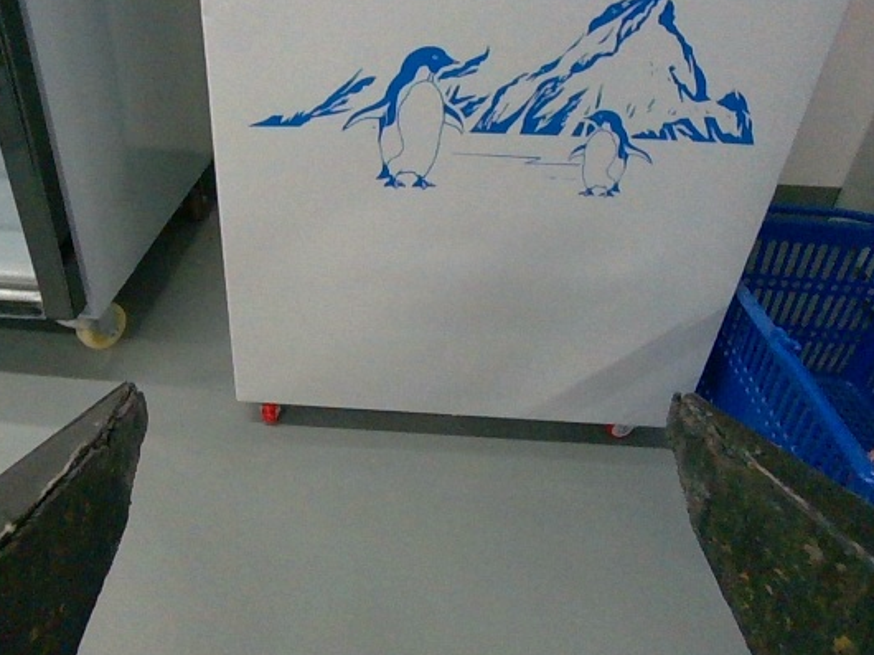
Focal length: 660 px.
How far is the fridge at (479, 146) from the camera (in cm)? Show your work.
Physical size ≈ 49.1 cm
Edges: (215, 146), (790, 146)
Size in pixels = 790 - 215 = 575 px
Depth = focal length · physical size / size in pixels = 660 · 49.1 / 575 = 56.4 cm
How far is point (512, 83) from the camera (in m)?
0.543
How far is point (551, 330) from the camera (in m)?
0.659
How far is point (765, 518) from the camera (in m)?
0.079
